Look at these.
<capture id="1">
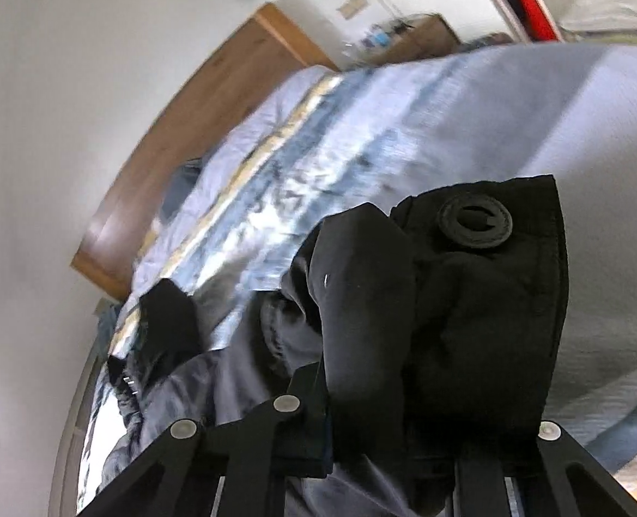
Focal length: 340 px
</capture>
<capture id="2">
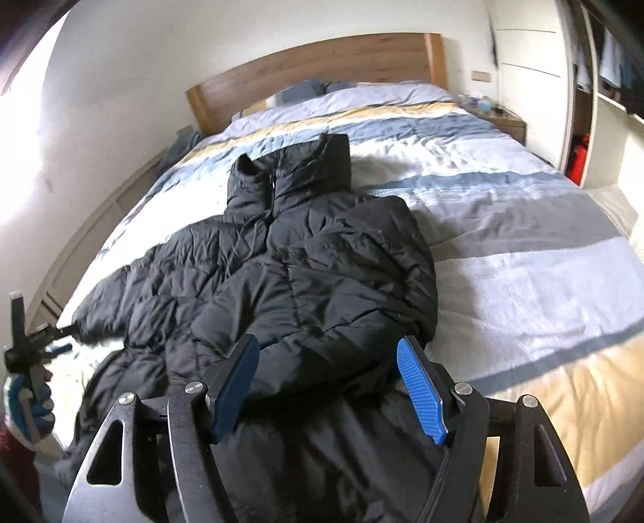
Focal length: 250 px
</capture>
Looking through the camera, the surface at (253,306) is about 24.9 cm away.
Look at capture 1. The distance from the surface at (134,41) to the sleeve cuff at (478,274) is 199.3 cm.
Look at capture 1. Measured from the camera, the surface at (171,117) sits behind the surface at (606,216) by 137.5 cm.
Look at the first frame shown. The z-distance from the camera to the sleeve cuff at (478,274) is 7.8 cm.
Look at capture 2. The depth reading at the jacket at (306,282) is 24.4 cm.
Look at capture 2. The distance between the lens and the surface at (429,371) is 8.2 cm.
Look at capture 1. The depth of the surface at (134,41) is 131.6 cm.
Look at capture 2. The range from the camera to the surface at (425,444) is 15.7 cm.
